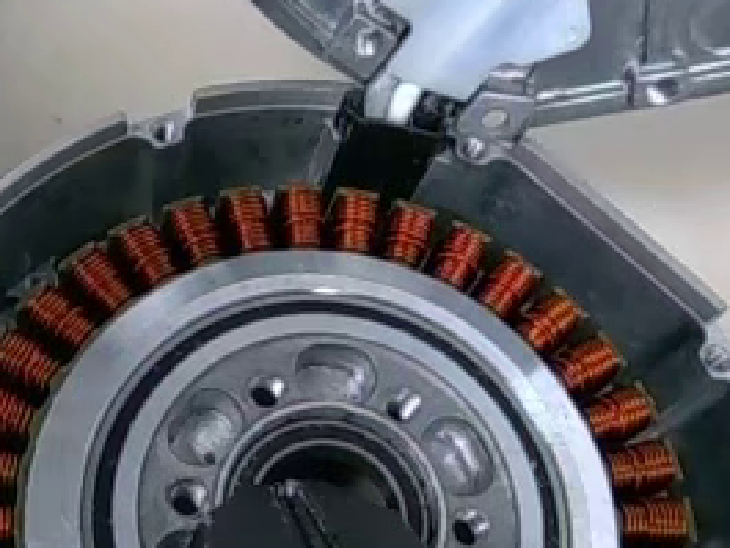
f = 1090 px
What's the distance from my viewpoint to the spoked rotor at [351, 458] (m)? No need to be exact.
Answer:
0.11
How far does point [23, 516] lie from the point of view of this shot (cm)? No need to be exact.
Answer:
10
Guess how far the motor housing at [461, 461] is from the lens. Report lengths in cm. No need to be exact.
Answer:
11
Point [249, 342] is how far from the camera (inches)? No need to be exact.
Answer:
4
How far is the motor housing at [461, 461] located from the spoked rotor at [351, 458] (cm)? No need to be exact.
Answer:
1
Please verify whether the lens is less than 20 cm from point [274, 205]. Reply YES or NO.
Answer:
YES
